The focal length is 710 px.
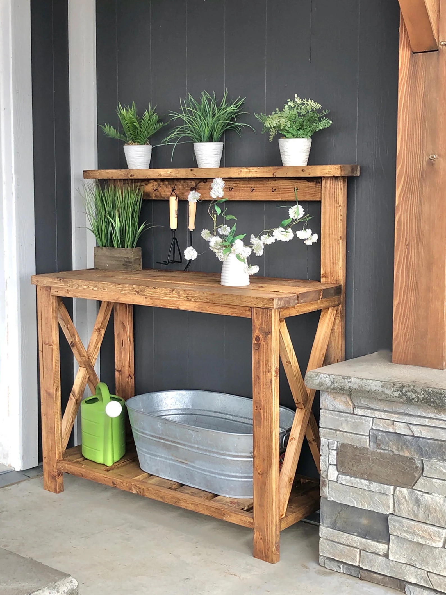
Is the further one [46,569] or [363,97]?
[363,97]

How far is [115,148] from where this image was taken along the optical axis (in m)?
3.67

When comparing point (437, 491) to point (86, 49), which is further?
point (86, 49)

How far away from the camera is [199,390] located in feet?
11.0

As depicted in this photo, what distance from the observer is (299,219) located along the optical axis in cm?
301

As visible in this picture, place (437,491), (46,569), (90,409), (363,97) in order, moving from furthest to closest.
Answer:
(90,409) > (363,97) > (437,491) > (46,569)

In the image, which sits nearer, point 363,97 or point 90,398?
point 363,97

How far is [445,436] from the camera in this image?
223 cm

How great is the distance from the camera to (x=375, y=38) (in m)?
2.76

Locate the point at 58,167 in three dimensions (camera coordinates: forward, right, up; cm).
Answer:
(364, -85, 67)

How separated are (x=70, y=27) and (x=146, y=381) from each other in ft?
6.14

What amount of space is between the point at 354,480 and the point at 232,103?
1.74m

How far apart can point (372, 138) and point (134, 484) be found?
174 centimetres

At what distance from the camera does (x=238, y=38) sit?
3.15m

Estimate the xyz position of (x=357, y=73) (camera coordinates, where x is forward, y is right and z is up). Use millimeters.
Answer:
(2818, 537, 893)

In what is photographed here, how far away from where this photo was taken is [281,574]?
2.54 meters

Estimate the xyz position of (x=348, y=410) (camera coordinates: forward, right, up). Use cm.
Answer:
(246, 44, -39)

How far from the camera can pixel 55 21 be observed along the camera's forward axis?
3557 millimetres

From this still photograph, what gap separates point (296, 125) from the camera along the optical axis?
2.84 m

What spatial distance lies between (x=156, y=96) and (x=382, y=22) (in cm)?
121

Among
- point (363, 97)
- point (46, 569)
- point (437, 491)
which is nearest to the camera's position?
point (46, 569)

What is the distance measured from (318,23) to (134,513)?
7.27 feet

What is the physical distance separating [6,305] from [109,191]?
765 mm
